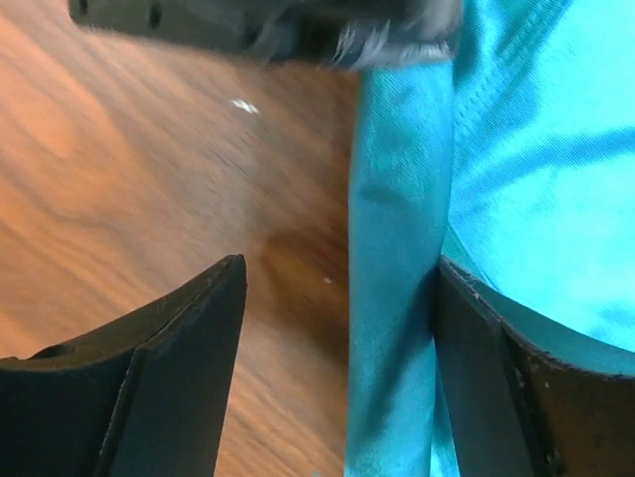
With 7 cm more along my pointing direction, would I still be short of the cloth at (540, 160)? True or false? false
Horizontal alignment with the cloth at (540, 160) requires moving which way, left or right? right
